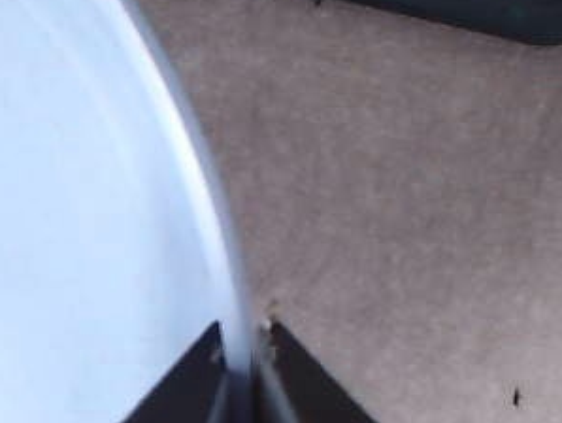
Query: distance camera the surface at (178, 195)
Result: 0.14 m
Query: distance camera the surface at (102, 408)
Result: 0.16 m
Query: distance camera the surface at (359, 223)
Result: 0.32 m
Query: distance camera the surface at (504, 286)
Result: 0.31 m
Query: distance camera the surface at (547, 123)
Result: 0.31 m
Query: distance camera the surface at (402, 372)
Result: 0.31 m
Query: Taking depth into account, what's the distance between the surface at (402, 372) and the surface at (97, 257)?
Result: 0.18 m
